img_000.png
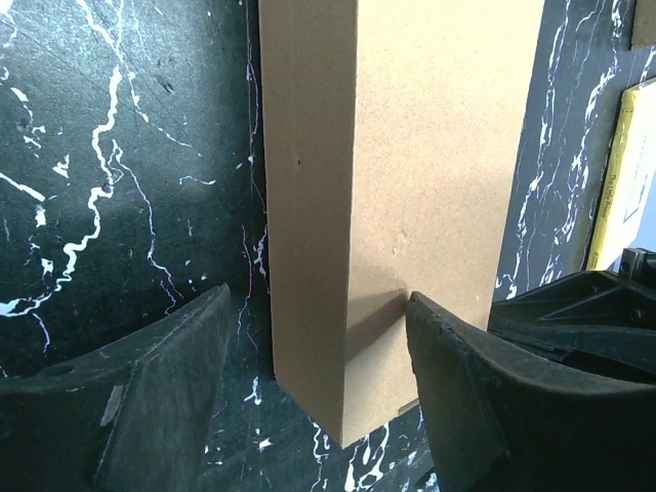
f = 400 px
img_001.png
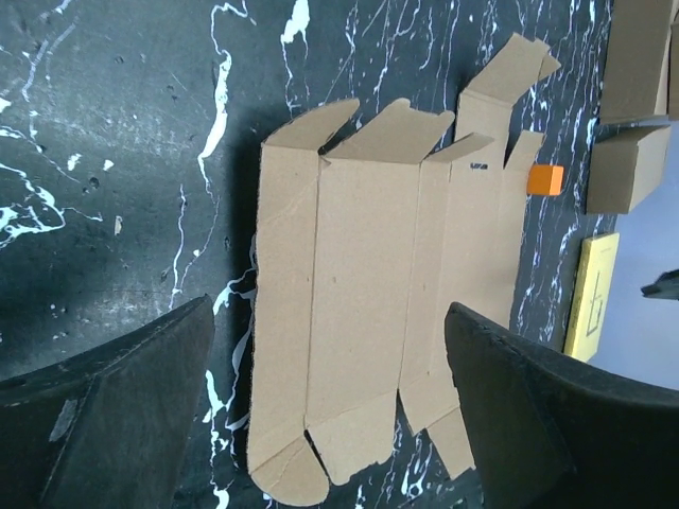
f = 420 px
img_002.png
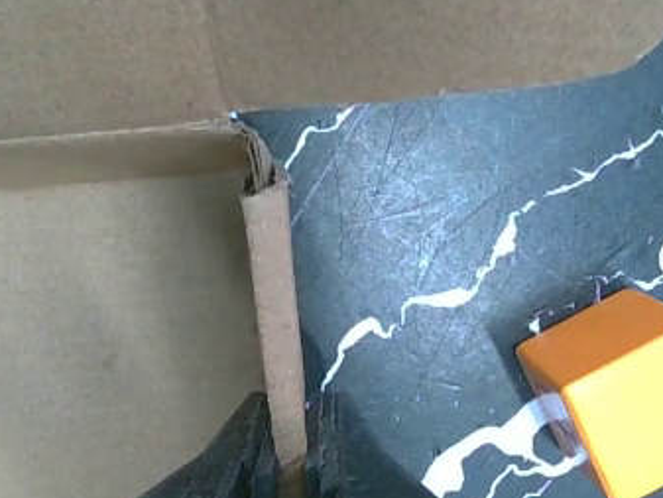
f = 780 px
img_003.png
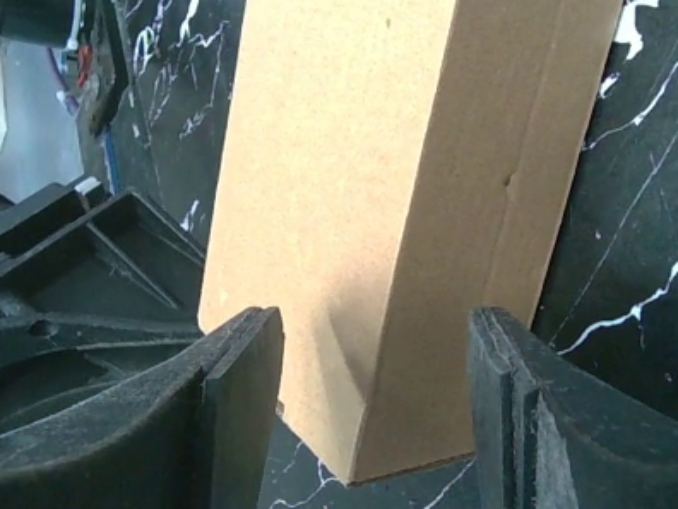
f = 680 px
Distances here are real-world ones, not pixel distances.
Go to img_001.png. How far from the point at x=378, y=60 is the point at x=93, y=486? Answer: 0.250 m
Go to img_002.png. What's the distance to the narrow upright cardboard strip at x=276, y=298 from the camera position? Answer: It's about 0.118 m away.
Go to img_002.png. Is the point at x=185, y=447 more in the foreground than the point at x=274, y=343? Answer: no
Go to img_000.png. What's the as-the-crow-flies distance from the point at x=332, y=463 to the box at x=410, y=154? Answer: I'd say 0.202 m.
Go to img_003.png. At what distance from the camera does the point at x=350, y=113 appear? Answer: The camera is 0.155 m from the point at x=350, y=113.
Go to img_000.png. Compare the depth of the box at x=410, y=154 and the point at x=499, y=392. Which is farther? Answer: Farther: the box at x=410, y=154
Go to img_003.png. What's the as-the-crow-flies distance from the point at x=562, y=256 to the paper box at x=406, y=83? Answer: Just about 0.063 m.
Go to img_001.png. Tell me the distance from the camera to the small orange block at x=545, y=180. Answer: The camera is 0.406 m from the small orange block at x=545, y=180.
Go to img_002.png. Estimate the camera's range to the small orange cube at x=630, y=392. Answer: 0.139 m.
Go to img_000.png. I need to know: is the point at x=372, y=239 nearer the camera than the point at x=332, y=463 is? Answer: yes
